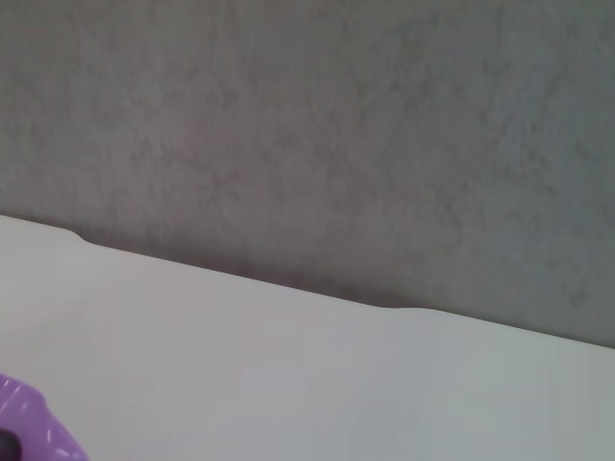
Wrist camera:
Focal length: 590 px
camera-to-spot at pixel x=182, y=311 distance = 0.511 m
nearer the camera, the spot at pixel x=517, y=308 or the spot at pixel x=42, y=93 = the spot at pixel x=517, y=308
the spot at pixel x=460, y=330 or the spot at pixel x=9, y=343 in front = the spot at pixel x=9, y=343
depth of the spot at pixel x=450, y=254 = 0.549 m
measured depth of the spot at pixel x=555, y=139 = 0.486 m
point-to-point distance the spot at pixel x=42, y=93–the spot at pixel x=9, y=343 = 0.327 m
